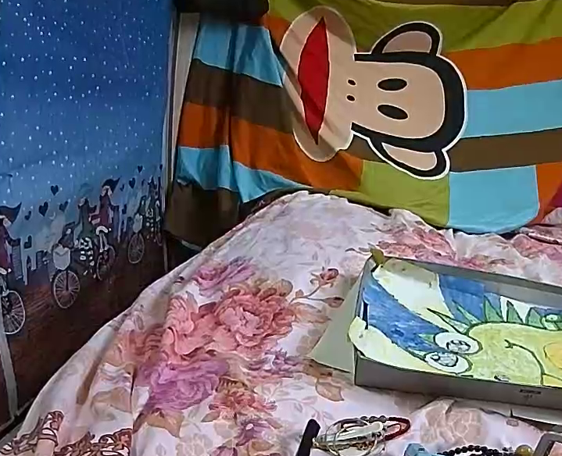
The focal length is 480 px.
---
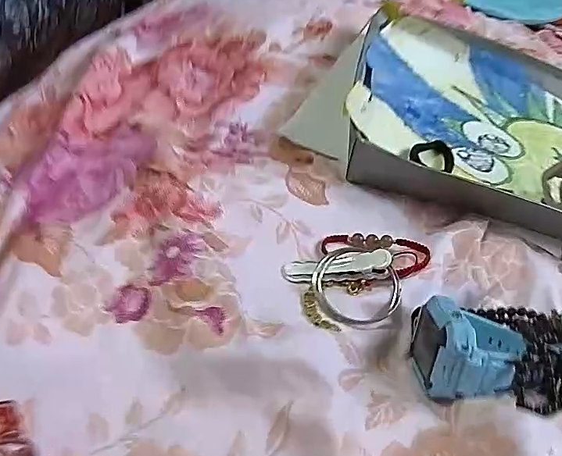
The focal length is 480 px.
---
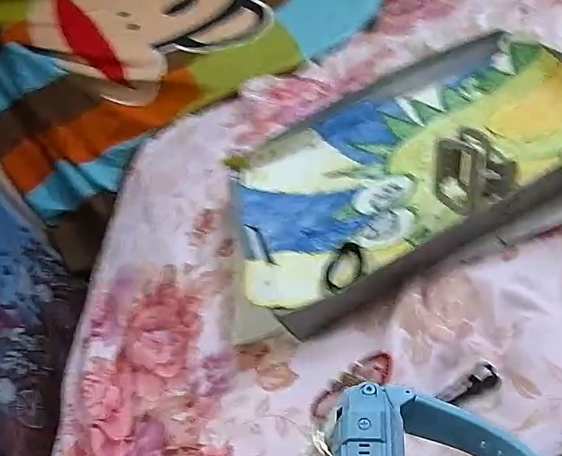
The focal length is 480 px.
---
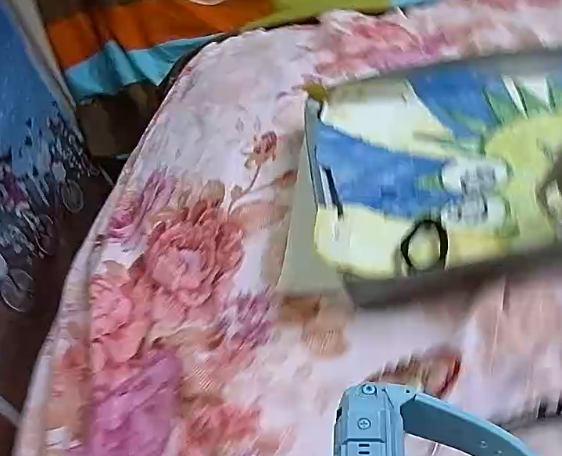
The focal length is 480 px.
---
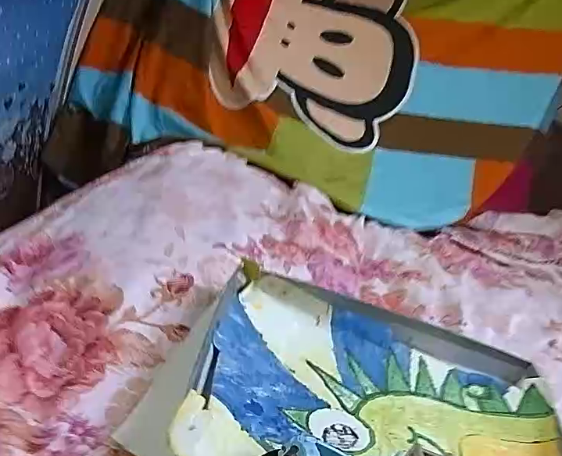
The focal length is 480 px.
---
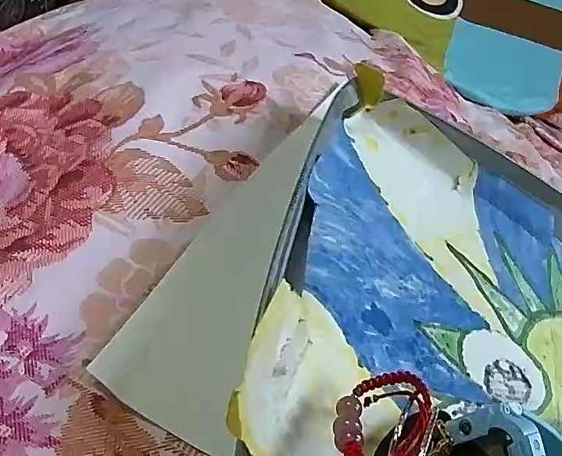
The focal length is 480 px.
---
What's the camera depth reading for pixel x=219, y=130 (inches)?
10.0 inches

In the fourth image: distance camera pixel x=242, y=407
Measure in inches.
11.1 inches

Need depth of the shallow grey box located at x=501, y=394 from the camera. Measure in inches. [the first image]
16.8 inches

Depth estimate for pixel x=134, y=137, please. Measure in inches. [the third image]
52.4 inches

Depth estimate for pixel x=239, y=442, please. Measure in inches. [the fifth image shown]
12.7 inches

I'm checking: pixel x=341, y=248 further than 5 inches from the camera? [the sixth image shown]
yes

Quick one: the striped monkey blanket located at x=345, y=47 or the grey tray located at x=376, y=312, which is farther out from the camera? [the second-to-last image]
the striped monkey blanket

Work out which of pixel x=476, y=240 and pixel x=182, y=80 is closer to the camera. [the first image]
pixel x=476, y=240

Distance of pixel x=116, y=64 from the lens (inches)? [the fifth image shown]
51.8 inches

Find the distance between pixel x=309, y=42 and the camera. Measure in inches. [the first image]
68.3 inches

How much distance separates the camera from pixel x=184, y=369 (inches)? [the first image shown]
19.3 inches

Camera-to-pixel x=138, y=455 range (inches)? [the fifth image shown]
11.8 inches

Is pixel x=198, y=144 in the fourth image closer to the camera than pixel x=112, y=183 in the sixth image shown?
no

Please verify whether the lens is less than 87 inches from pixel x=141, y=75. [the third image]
yes

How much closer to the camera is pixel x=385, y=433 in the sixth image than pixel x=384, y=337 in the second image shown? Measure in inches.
3.6 inches

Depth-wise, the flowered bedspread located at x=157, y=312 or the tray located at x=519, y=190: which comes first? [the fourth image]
the tray

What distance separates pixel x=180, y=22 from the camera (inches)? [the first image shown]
60.7 inches

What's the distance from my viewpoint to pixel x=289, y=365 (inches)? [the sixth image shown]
5.4 inches

